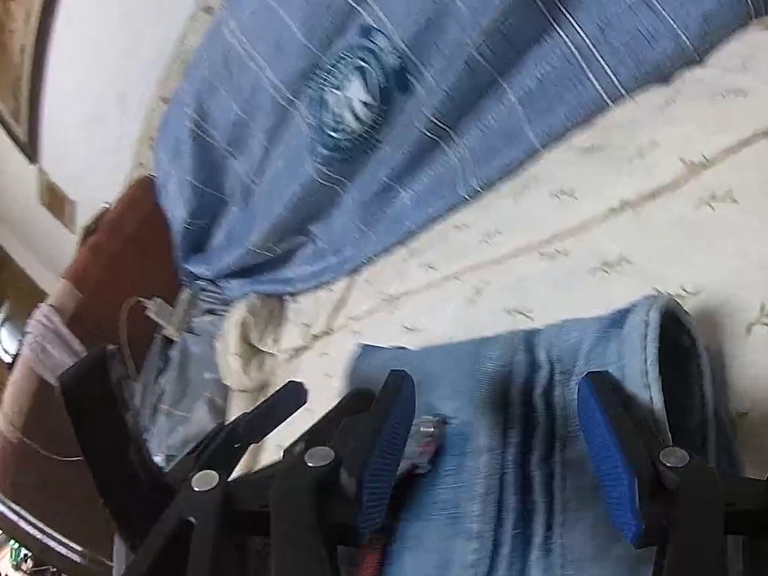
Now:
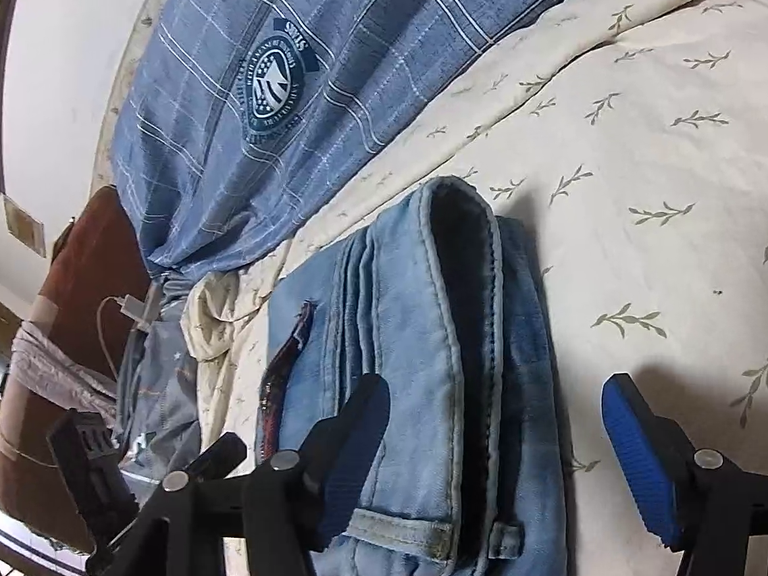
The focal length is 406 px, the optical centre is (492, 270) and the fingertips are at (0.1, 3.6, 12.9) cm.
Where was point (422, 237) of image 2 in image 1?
[647, 381]
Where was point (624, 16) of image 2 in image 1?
out of view
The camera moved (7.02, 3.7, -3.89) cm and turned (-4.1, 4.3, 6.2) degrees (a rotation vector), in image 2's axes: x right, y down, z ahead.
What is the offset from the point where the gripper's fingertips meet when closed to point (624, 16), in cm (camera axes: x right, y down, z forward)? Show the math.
Same point in image 1: out of view, so can't triangulate
Depth: about 21.2 cm
Right of the camera: about 8.4 cm
Down from the camera: about -16.3 cm
From the fingertips = (right, down, depth) - fingertips = (8.4, -16.3, 21.2) - (0.1, 3.6, 12.9) = (8.3, -19.9, 8.3) cm
Between the fingers? no
